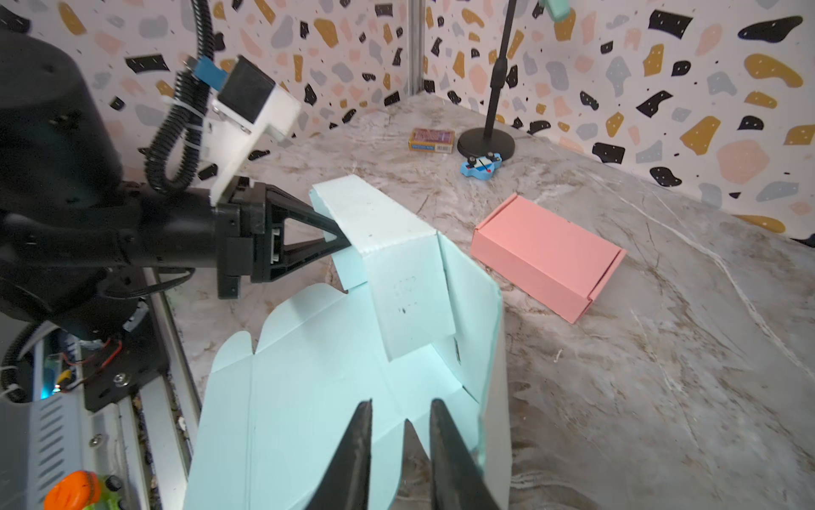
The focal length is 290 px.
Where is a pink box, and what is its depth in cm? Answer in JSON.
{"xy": [561, 262], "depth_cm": 33.6}
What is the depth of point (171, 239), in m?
0.192
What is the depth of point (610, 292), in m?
0.356
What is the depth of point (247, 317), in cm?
35.1
